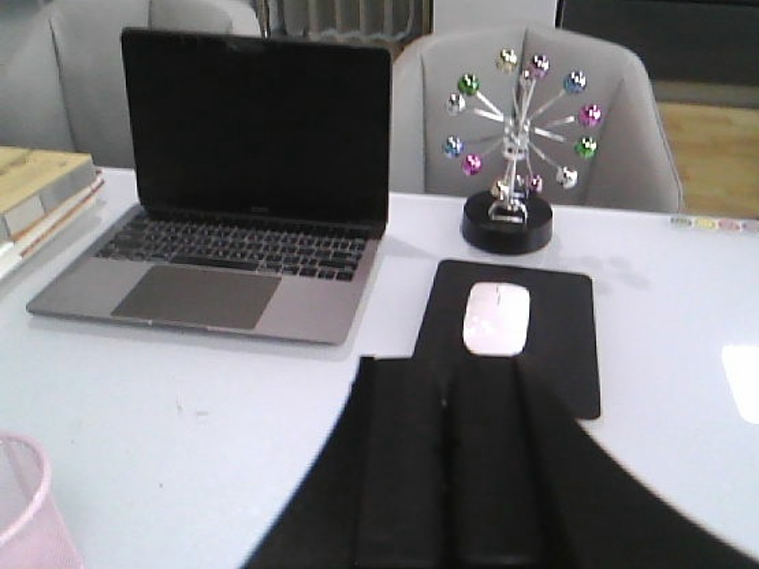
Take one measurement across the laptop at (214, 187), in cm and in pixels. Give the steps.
Actual span ≈ 31.0 cm
Opposite edges: (200, 329), (230, 36)
Span in the image = √((230 - 200)² + (329 - 36)²) = 295 px
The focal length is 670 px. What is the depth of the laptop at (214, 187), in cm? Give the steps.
Depth = focal length × actual span / span in the image = 670 × 31.0 / 295 = 70.4 cm
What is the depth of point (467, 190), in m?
1.019
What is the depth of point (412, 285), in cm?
69.2
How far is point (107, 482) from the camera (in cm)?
48.4
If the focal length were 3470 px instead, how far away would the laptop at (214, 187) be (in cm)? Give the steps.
Depth = focal length × actual span / span in the image = 3470 × 31.0 / 295 = 364.6 cm
